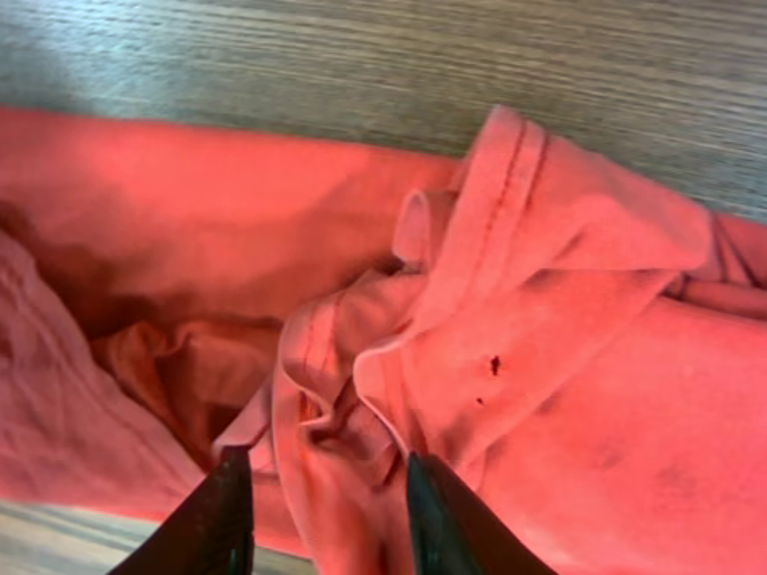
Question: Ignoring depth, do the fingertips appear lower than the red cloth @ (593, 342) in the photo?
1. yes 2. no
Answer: 1. yes

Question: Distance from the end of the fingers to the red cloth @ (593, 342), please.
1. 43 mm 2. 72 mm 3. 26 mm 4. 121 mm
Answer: 2. 72 mm

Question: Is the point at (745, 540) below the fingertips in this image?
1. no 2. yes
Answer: 2. yes

